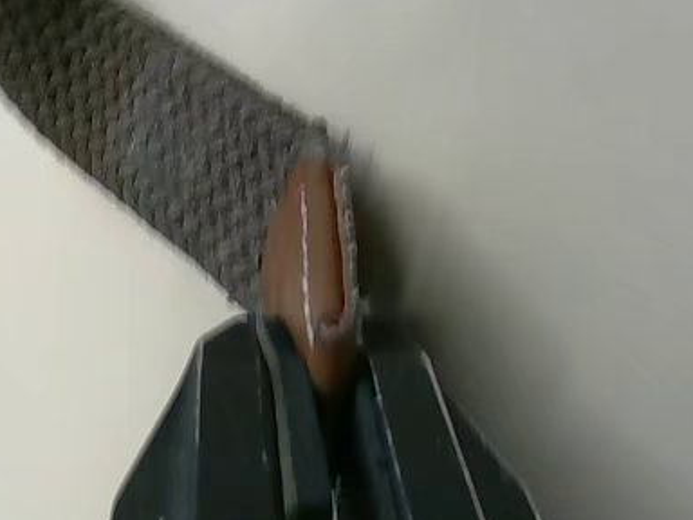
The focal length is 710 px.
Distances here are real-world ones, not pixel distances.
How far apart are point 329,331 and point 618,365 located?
0.029 metres

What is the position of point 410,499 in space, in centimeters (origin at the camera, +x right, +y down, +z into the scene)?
(0.5, 2.1, 6.1)

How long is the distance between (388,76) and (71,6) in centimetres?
7.2

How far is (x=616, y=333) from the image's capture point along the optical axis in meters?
0.074

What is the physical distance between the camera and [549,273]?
0.078 m

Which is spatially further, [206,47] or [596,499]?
[206,47]

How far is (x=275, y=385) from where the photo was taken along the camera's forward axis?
7.2 cm

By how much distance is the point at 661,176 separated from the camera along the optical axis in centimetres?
7.1

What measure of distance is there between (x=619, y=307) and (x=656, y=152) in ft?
0.050

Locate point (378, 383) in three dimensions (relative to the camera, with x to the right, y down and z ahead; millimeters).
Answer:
(3, 13, 74)

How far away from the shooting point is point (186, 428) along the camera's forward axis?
0.065 meters

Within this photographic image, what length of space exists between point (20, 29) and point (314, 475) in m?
0.111

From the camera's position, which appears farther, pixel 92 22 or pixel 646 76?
pixel 92 22

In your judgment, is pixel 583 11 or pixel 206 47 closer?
pixel 583 11

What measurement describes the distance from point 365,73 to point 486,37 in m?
0.018

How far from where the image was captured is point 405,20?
90 mm

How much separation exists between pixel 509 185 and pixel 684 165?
0.018m

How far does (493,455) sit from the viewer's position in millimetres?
69

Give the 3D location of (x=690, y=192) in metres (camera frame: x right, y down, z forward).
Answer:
(0.031, -0.006, 0.069)

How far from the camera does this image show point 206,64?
114 millimetres

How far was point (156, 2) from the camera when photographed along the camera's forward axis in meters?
0.128
